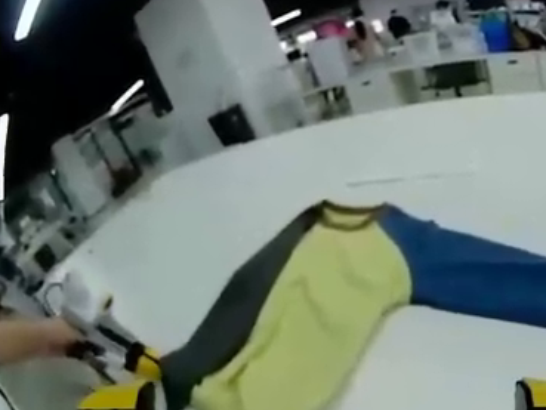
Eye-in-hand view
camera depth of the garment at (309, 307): 40.2 centimetres
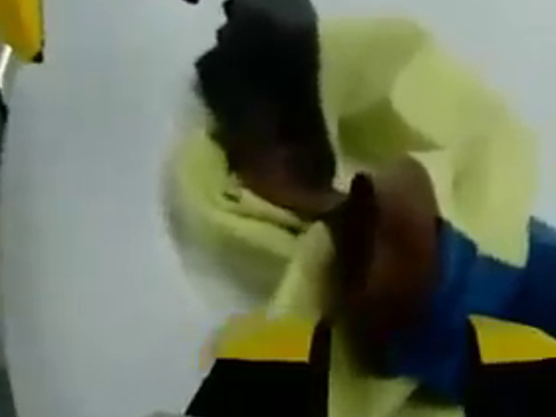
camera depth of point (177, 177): 20.3 centimetres
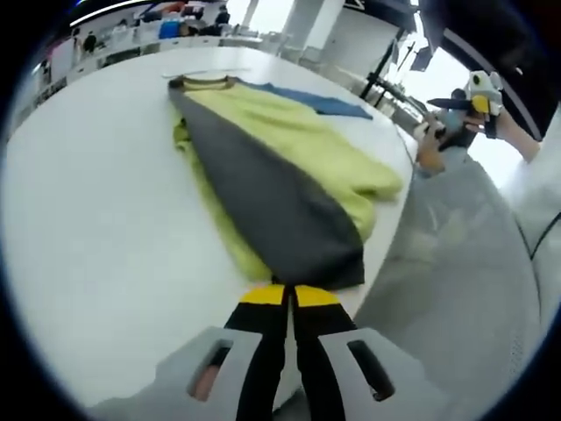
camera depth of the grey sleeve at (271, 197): 15.8 centimetres
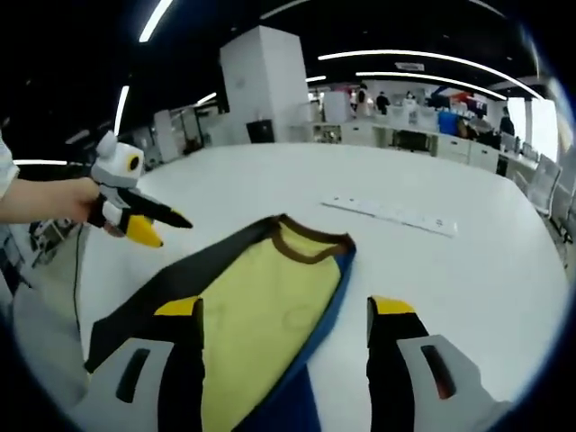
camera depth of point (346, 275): 22.0 centimetres
